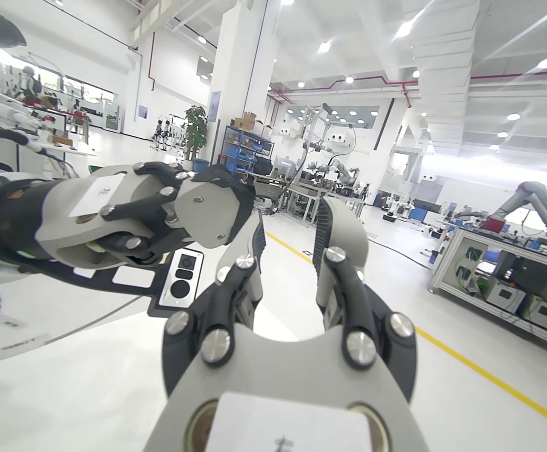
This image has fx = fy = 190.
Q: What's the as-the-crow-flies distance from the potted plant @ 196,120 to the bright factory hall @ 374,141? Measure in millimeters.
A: 5451 mm.
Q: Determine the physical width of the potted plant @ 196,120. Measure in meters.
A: 0.571 m.
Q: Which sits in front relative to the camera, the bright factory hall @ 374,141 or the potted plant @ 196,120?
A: The potted plant.
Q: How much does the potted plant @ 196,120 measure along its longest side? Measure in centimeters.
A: 134.8 cm.
